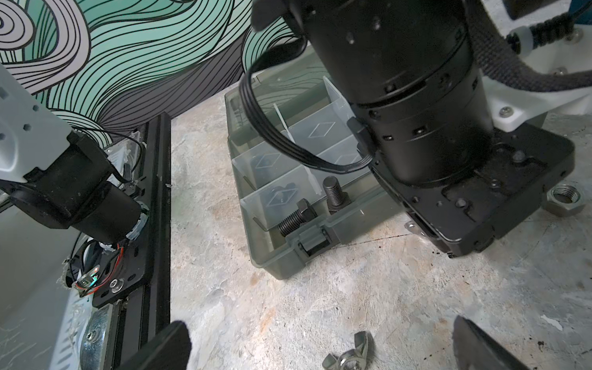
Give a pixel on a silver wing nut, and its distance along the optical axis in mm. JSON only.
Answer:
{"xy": [349, 361], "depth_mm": 190}

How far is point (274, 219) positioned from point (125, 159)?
0.394 meters

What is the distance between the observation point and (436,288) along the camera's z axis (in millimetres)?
201

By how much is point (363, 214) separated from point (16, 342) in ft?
1.448

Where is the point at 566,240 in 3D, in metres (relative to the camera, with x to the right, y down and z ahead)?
(0.204, 0.039, 0.183)

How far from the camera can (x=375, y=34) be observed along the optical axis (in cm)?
8.6

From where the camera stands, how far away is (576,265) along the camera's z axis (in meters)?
0.172

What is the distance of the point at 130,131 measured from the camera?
624 millimetres

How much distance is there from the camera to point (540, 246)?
187 millimetres

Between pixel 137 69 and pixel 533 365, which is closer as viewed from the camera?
pixel 533 365

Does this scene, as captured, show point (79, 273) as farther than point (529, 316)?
Yes

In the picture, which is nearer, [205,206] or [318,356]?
[318,356]

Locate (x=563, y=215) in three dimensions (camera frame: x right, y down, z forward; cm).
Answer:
(21.0, 2.3, 19.1)

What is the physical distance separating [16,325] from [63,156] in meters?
0.239

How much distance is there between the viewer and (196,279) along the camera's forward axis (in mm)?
303

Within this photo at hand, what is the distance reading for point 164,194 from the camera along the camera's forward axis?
0.429m

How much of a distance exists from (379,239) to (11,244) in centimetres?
63.0

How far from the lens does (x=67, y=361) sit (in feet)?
0.989
